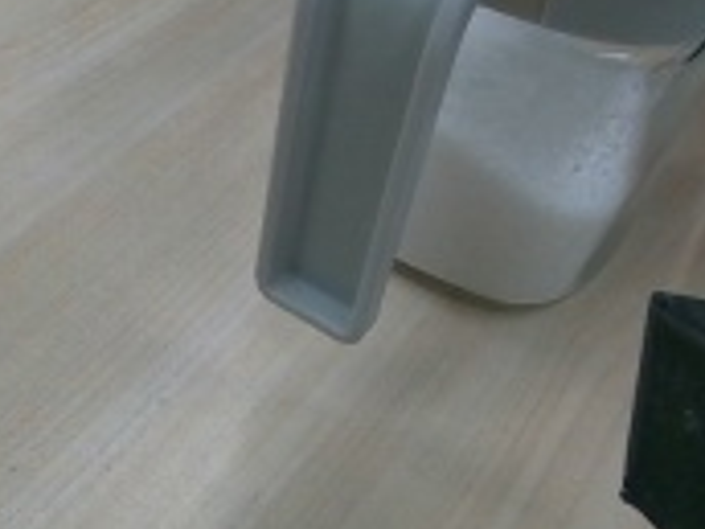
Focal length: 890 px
### Measure the straight-line distance from the lid-open jar located at (567, 51) to the spot at pixel (6, 526). (Unit: cm) Number only.
12.4

### Quick check: how far is the spot at pixel (579, 190) from the spot at pixel (190, 444), in cm? Number only.
8.7

### closer one? the spot at pixel (104, 256) / the spot at pixel (6, 526)
spot at pixel (6, 526)

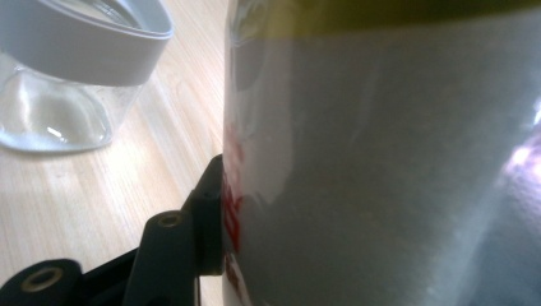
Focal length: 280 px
### Measure the straight-line distance from the spot at pixel (81, 153) to the jar located at (70, 70). (Unit: cm) Number only.
7.7

### Quick check: how far is the spot at pixel (15, 38) from the spot at pixel (114, 101), in cm? Number only.
9.6

### closer one? the spot at pixel (81, 153) / the spot at pixel (66, 13)
spot at pixel (66, 13)

